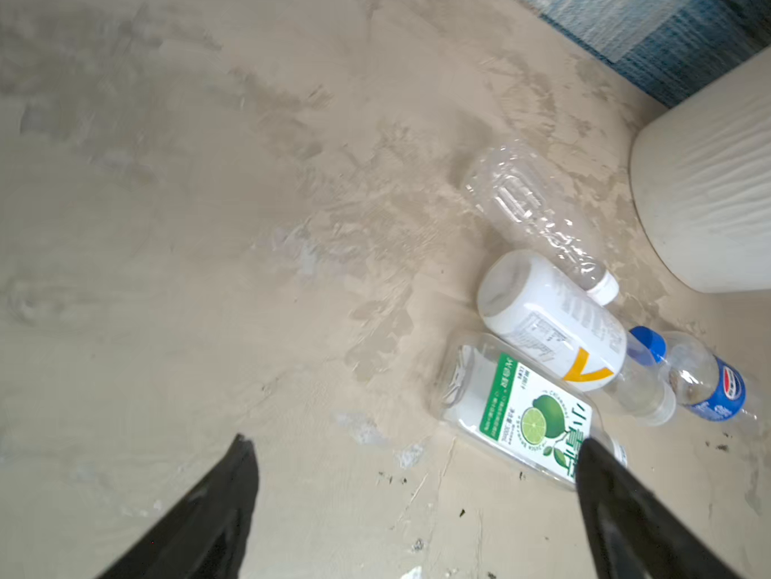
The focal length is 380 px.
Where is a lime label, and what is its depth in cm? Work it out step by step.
Pixel: (537, 421)
Edge pixels: (518, 456), (553, 384)
Span in pixels = sqrt((553 - 518)**2 + (456 - 384)**2) = 80 px
True span ~ 5.4 cm
Distance = focal length * true span / span in pixels = 380 * 5.4 / 80 = 25.6 cm
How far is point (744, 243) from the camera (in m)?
0.372
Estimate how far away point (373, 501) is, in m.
0.246
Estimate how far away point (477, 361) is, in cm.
26.6
